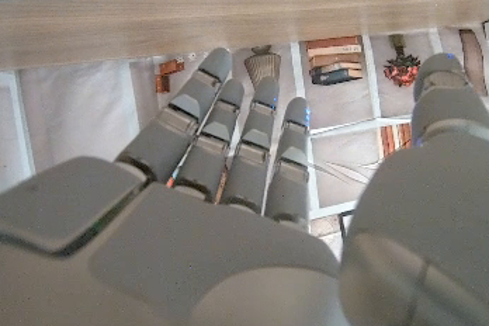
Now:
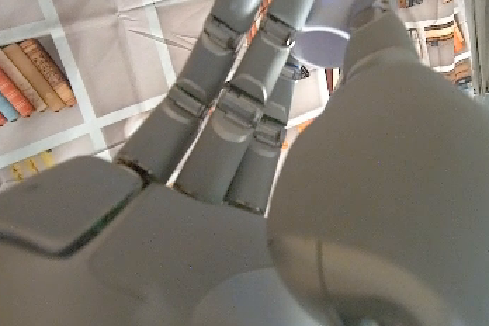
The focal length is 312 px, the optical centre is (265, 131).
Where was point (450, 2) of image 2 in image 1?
out of view
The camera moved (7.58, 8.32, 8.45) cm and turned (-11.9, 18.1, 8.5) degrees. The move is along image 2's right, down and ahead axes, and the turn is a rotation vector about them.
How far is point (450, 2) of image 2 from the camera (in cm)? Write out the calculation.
Same point in image 1: out of view, so can't triangulate
Estimated depth ≈ 96.0 cm
